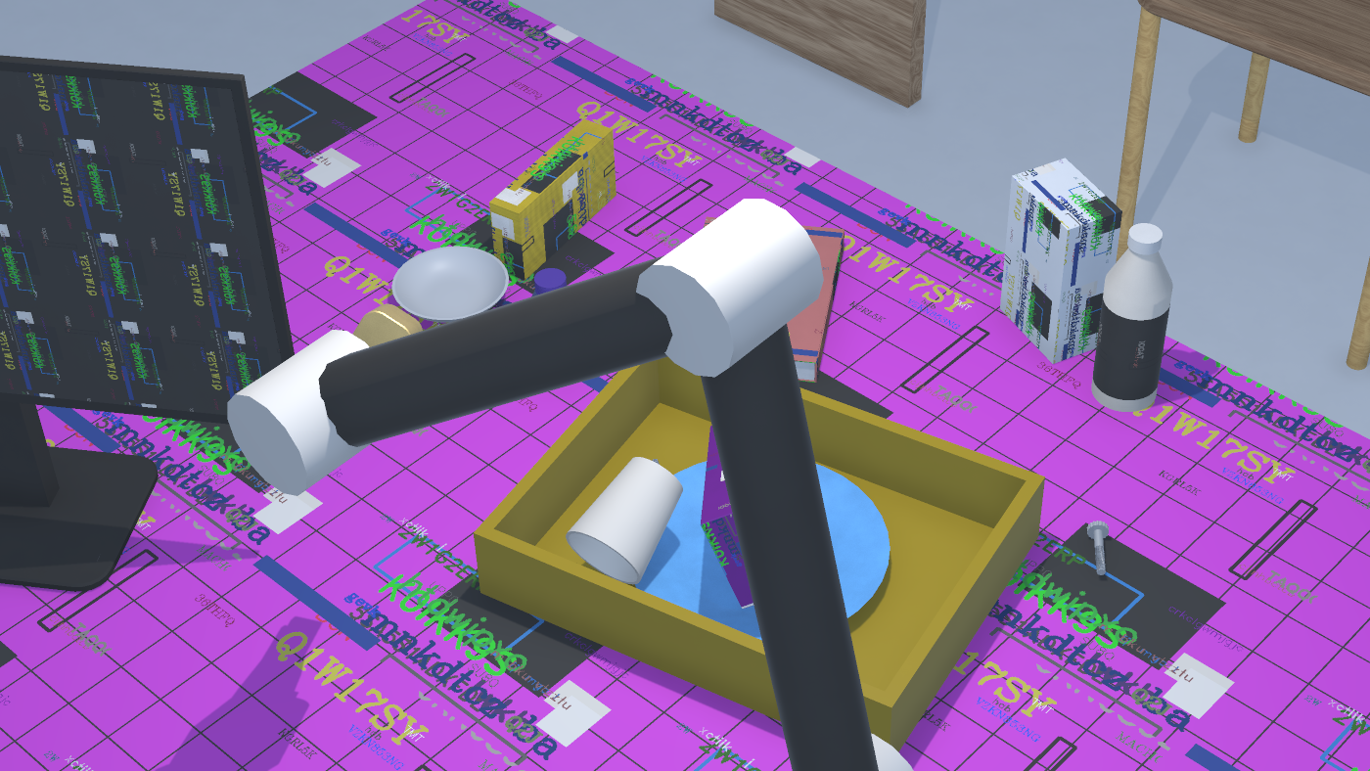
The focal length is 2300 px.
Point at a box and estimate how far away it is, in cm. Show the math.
Location: (1058, 257)
Endpoints: (1052, 362), (1069, 162)
Size in the image = √((1069 − 1052)² + (362 − 162)²) = 201 px
Actual size ≈ 19.4 cm
Depth = focal length × actual size / size in the image = 2300 × 19.4 / 201 = 222.0 cm
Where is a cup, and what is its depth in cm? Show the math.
Location: (627, 521)
Endpoints: (597, 569), (651, 461)
Size in the image = √((651 − 597)² + (569 − 461)²) = 121 px
Actual size ≈ 11.0 cm
Depth = focal length × actual size / size in the image = 2300 × 11.0 / 121 = 209.1 cm
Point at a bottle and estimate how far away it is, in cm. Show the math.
Location: (1132, 324)
Endpoints: (1101, 312), (1167, 322)
Size in the image = √((1167 − 1101)² + (322 − 312)²) = 67 px
Actual size ≈ 6.0 cm
Depth = focal length × actual size / size in the image = 2300 × 6.0 / 67 = 206.0 cm
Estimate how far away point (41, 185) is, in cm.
182.8
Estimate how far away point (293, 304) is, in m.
2.326
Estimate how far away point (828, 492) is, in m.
2.083
